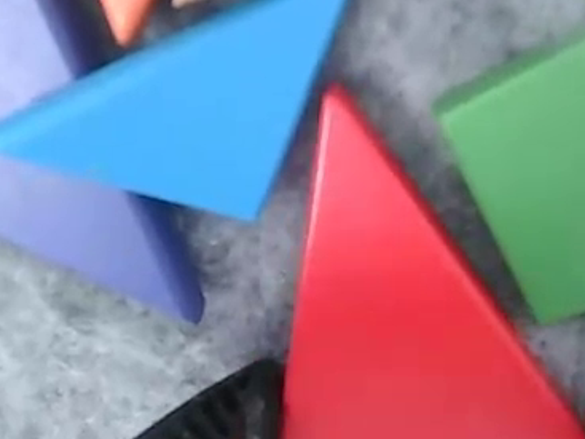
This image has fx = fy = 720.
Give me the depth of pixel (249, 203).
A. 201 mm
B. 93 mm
B

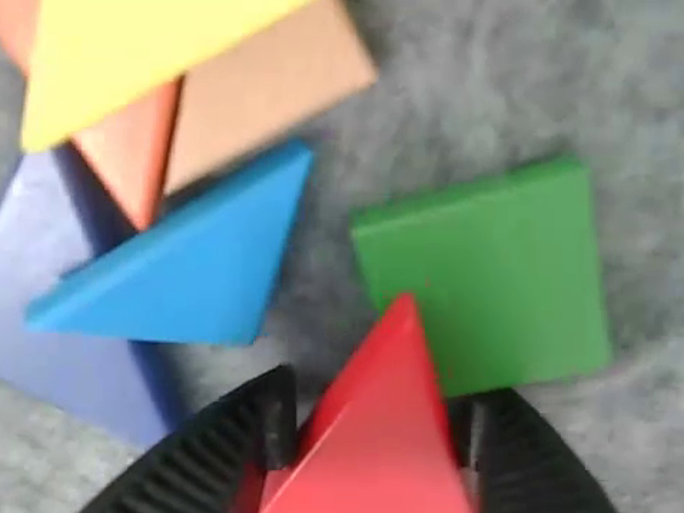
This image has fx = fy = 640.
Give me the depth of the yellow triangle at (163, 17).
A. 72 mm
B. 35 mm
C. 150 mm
A

